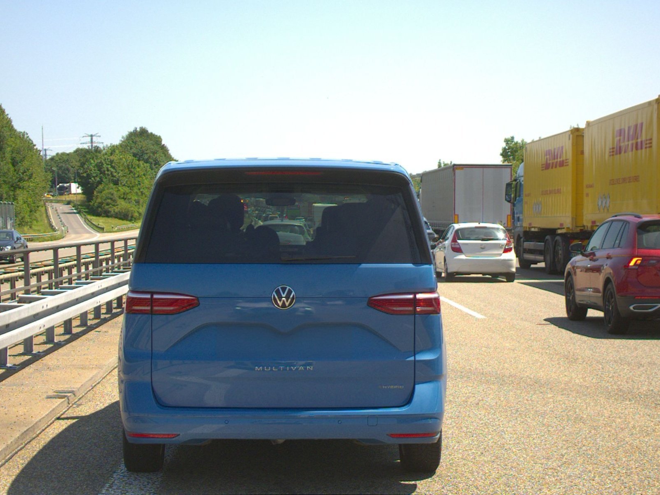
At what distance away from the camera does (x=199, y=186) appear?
7.79m

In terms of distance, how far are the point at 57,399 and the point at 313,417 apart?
4.30 m

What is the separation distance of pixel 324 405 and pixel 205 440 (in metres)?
0.67

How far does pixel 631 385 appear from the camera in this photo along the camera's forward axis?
43.4 feet

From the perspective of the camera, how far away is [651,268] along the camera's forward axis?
18403 mm

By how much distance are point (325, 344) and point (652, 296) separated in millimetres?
11398

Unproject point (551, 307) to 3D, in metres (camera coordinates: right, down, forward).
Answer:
(3.90, 1.05, 24.93)

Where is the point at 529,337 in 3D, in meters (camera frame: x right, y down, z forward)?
(2.61, 1.17, 18.57)

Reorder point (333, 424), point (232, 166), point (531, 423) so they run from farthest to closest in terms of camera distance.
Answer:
point (531, 423) > point (232, 166) > point (333, 424)

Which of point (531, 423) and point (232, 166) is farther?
point (531, 423)

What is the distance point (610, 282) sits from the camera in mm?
18471

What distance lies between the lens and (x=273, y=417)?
7.67 meters

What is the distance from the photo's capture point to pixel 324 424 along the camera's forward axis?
299 inches

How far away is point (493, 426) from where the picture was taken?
10.5 metres

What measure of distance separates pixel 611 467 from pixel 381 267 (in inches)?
87.2

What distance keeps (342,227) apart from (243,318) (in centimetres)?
74

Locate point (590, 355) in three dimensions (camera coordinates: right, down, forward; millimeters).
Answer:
(2950, 1215, 16014)

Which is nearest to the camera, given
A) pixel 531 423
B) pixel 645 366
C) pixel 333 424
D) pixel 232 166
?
pixel 333 424

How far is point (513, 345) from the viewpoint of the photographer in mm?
17180

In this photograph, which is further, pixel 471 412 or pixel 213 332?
pixel 471 412

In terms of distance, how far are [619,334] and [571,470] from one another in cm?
1054

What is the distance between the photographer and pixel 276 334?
776cm

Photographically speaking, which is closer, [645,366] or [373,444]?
[373,444]
